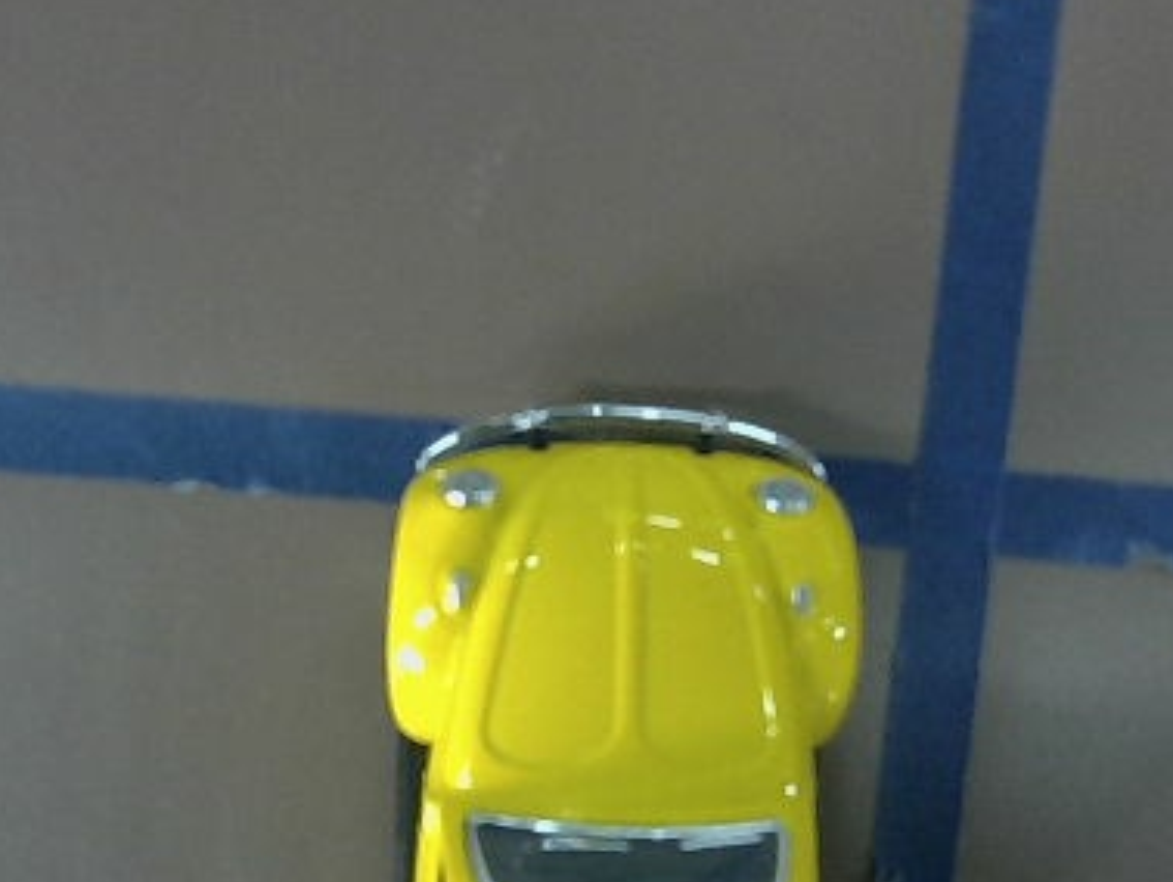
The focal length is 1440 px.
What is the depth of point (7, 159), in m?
0.16
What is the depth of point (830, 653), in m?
0.14
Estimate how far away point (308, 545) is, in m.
0.16
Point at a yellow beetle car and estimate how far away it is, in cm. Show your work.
Location: (625, 582)
Edges: (411, 854), (814, 854)
Apparent size = 814 - 411 = 403 px
Actual size ≈ 3.7 cm
Depth = focal length × actual size / apparent size = 1440 × 3.7 / 403 = 13.2 cm
